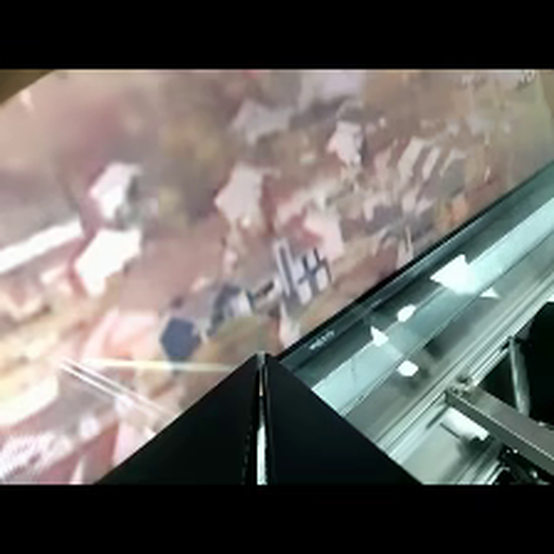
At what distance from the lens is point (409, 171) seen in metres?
0.549

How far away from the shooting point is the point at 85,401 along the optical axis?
1.190 feet

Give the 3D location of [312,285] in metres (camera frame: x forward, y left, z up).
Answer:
(0.487, -0.045, 0.001)

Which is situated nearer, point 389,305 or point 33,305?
point 33,305

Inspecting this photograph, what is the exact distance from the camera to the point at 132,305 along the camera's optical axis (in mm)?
376

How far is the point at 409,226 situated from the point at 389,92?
12.5cm

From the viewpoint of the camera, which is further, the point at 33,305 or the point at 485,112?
the point at 485,112

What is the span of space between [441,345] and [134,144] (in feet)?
1.201

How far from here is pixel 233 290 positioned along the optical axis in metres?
0.433

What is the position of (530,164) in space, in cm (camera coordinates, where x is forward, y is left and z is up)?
(69.3, -31.8, 14.3)

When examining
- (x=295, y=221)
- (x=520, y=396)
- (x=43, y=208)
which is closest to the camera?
(x=43, y=208)

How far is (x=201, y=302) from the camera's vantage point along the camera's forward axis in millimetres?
416

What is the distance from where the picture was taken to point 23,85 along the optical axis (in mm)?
305

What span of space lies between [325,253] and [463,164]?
213mm

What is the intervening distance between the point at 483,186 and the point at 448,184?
0.221 feet

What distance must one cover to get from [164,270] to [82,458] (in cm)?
12.8

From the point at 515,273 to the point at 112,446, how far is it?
19.25 inches

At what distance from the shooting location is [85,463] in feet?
1.210

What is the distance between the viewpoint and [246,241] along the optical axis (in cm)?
43.4

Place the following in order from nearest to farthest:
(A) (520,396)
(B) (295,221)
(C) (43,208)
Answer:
(C) (43,208) < (B) (295,221) < (A) (520,396)

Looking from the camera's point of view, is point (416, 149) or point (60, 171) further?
point (416, 149)

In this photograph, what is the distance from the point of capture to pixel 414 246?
56.8 cm

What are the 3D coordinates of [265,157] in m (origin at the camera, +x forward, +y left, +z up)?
(0.429, -0.005, 0.094)
